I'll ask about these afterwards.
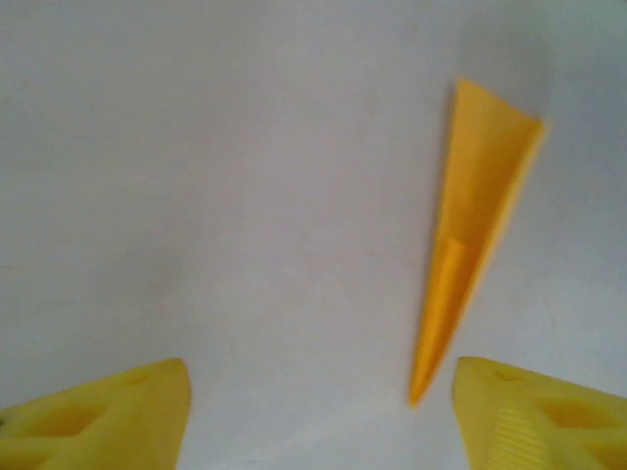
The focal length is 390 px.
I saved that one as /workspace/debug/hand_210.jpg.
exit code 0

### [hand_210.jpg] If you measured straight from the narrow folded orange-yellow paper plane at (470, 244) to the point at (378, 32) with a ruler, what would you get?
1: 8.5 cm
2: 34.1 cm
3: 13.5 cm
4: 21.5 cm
3

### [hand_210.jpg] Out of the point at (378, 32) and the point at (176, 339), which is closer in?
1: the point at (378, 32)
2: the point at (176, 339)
2

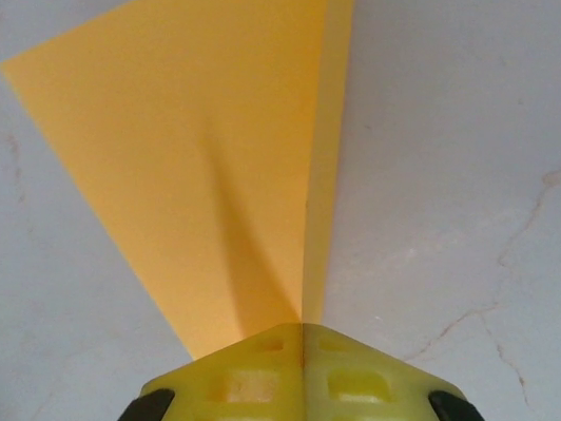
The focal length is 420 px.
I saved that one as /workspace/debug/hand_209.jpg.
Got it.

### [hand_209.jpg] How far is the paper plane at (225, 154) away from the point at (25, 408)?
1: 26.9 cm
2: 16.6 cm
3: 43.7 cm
2

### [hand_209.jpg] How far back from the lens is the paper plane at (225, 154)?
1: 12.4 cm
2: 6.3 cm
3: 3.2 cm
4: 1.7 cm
1

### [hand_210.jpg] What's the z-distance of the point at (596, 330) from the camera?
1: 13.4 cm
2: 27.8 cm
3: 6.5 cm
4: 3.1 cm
2

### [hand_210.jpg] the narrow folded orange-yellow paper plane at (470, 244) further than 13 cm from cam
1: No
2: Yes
2

